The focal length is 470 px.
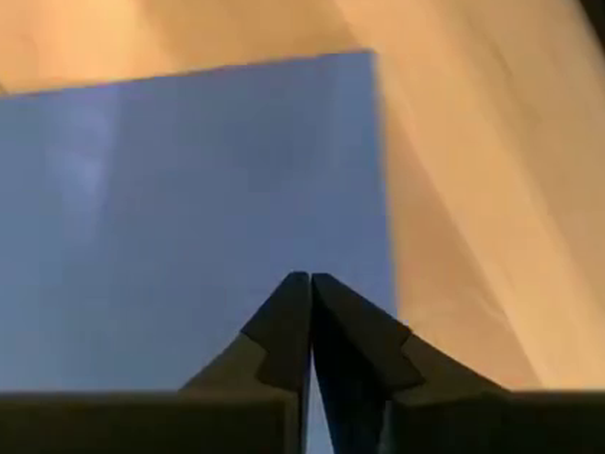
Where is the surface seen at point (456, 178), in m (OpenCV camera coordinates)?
(0.042, -0.013, 0.130)

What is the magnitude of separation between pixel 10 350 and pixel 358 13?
13.4 cm

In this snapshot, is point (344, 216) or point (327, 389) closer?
point (327, 389)

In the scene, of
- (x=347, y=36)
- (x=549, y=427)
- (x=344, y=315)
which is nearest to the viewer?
(x=549, y=427)

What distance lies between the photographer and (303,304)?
87mm

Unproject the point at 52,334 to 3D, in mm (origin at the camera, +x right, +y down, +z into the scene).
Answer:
(-71, 31, 128)

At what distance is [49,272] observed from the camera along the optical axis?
0.415 feet

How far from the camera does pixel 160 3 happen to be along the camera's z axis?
121mm

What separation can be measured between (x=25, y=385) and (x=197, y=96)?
0.313 ft

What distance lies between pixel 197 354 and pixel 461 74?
106 mm

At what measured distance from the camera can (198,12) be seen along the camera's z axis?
0.122 metres

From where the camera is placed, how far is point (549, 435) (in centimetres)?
3.6

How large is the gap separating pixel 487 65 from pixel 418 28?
21mm

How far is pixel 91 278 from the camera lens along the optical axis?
12.7cm

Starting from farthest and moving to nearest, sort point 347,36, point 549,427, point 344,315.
point 347,36
point 344,315
point 549,427

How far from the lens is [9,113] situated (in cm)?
12.1

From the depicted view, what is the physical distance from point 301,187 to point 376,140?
24 mm

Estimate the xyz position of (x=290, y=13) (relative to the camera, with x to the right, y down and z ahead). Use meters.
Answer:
(-0.003, -0.057, 0.124)

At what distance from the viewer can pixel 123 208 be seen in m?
0.126

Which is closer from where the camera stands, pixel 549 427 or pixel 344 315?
pixel 549 427

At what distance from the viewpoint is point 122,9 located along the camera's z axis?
12.1cm

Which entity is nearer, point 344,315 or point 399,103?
point 344,315

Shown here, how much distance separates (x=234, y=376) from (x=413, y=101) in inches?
3.70
